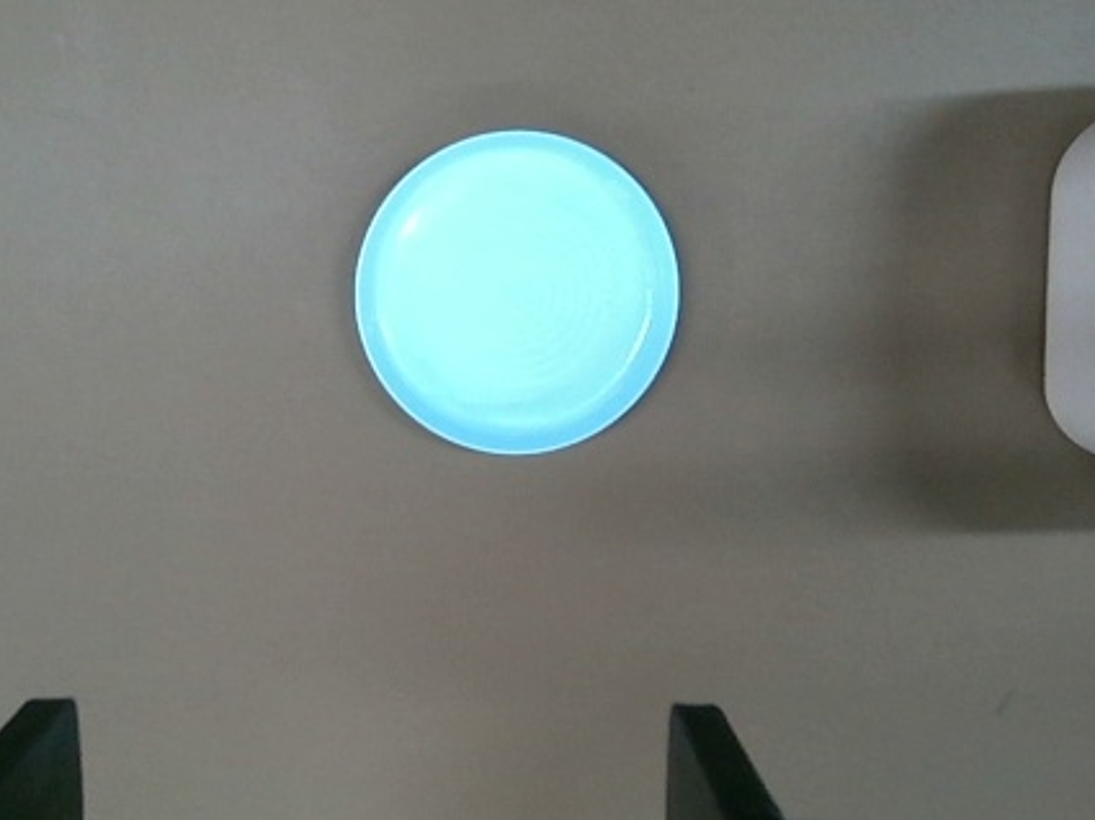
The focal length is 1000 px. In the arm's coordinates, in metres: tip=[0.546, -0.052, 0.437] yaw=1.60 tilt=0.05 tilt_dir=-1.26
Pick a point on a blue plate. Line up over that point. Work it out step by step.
Blue plate: pixel (516, 292)
Going straight down, the gripper lands at: (453, 412)
Gap right in the picture ≈ 0.038 m
Gap up in the picture ≈ 0.071 m
Picture right, in the arm's axes = (cos(yaw), sin(yaw)) = (cos(1.60), sin(1.60)) = (-0.029, 1.000)
Picture up, in the arm's axes = (-sin(yaw), cos(yaw)) = (-1.000, -0.029)
Move = gap right × picture right + gap up × picture up = 0.038 × (-0.029, 1.000) + 0.071 × (-1.000, -0.029) = (-0.072, 0.036) m
New position = tip + move = (0.546, -0.052) + (-0.072, 0.036) = (0.474, -0.016) m
Length of the move = √((-0.072)² + 0.036²) = 0.080 m
Lined up to begin with (within 0.02 m)? 0.080 ≥ 0.02, so no
